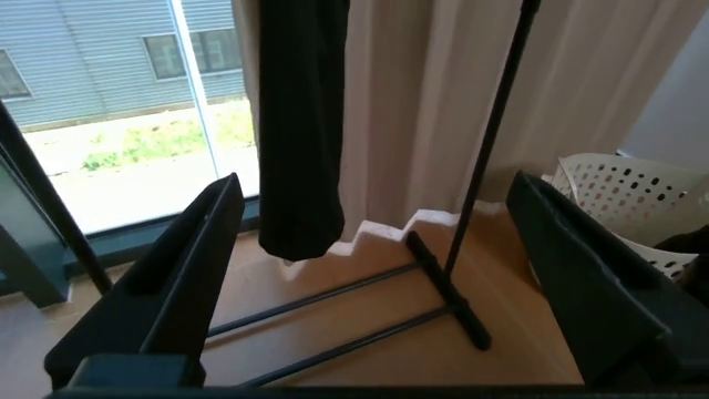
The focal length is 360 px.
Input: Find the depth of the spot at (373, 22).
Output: 819 mm, roughly.
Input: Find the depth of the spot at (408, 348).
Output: 925 mm, roughly.
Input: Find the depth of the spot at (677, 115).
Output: 1254 mm, roughly.
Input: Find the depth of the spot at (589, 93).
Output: 1160 mm, roughly.
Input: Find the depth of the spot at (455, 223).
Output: 1281 mm, roughly.
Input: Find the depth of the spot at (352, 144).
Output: 957 mm, roughly.
